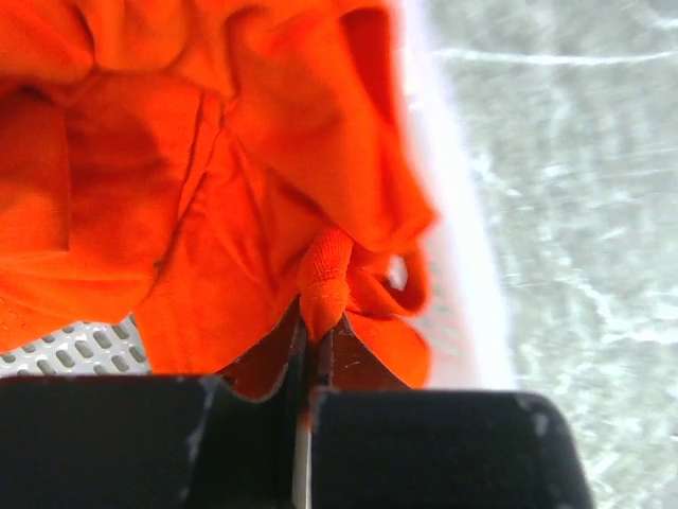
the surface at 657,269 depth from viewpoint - 0.346m.
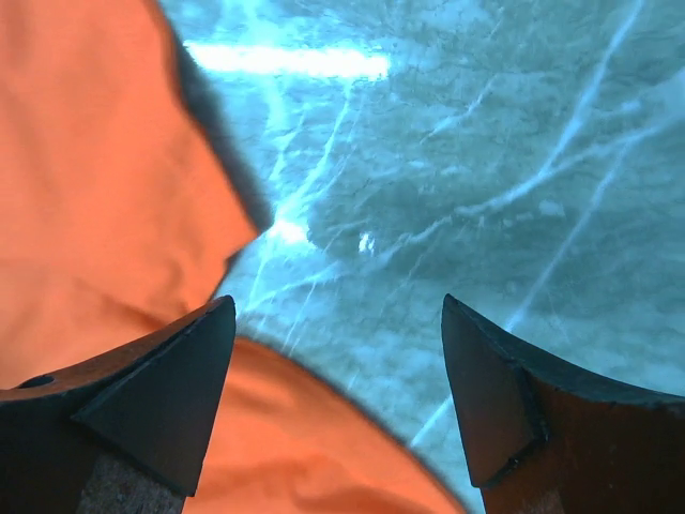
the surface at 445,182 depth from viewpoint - 0.159m.
